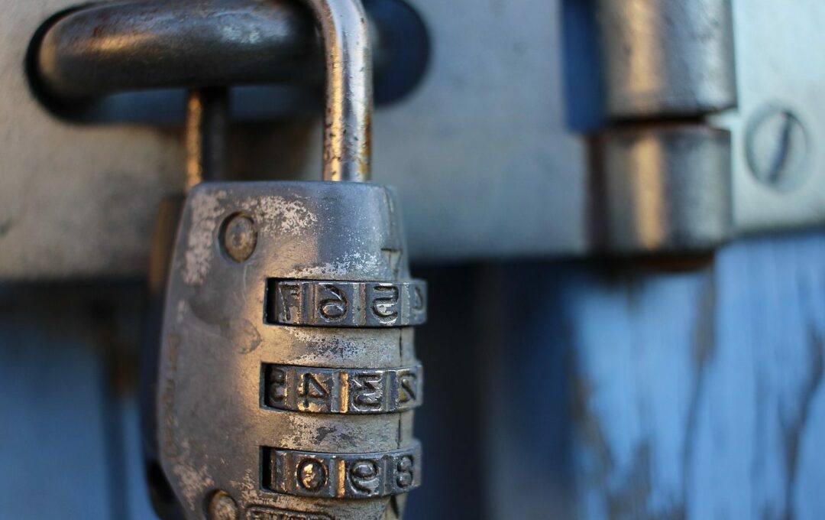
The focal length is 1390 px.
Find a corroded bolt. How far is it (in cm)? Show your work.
Position in the image: (777, 147)
Opposite edges: (771, 106), (783, 190)
Apparent size = √((783 - 771)² + (190 - 106)²) = 85 px
Actual size ≈ 1.0 cm
Distance from the camera = focal length · actual size / apparent size = 1390 · 1.0 / 85 = 16.4 cm
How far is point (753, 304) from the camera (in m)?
0.173
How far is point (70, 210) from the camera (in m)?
0.154
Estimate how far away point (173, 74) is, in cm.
14.5
